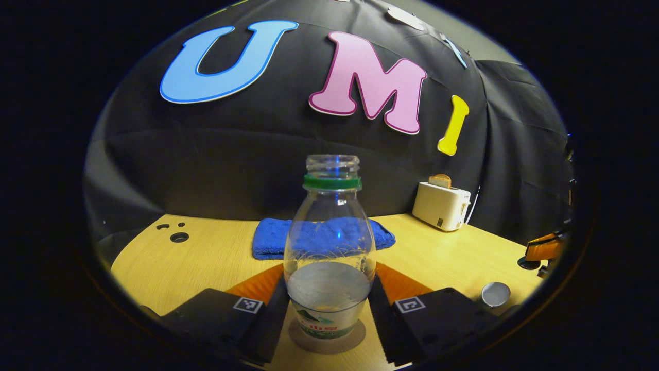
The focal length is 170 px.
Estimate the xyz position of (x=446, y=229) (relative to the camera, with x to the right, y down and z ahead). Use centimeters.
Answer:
(40.2, 15.9, 44.8)

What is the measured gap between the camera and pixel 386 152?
46.4 centimetres

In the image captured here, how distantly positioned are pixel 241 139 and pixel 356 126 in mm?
288

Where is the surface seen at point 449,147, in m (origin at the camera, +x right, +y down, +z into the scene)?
(0.477, -0.184, 0.511)

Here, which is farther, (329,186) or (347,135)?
(347,135)

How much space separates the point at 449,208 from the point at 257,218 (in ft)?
1.97

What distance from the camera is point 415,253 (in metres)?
0.33

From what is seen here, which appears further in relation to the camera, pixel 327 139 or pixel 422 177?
pixel 422 177

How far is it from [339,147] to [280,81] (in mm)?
242

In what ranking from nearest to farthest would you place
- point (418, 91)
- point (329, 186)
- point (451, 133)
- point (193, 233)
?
point (329, 186)
point (193, 233)
point (418, 91)
point (451, 133)

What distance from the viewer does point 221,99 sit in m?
0.26

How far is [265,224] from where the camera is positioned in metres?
0.37

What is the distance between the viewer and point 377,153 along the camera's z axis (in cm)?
45.8

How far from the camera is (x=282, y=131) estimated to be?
350mm

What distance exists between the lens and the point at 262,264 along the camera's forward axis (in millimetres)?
263

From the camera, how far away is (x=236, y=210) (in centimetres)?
39.1

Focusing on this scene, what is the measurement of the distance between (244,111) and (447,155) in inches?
27.87
